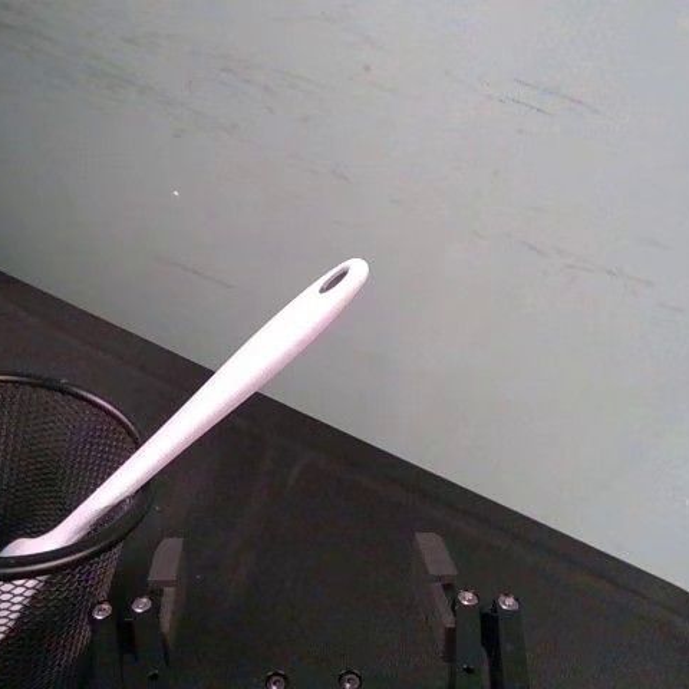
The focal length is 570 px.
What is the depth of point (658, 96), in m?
0.533
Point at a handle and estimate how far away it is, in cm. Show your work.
Location: (284, 336)
Edge pixels: (188, 400), (211, 427)
Apparent size = √((211 - 188)² + (427 - 400)²) = 35 px
Actual size ≈ 1.1 cm
Depth = focal length · actual size / apparent size = 570 · 1.1 / 35 = 17.9 cm
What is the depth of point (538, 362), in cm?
66.0
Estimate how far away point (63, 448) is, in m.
0.221
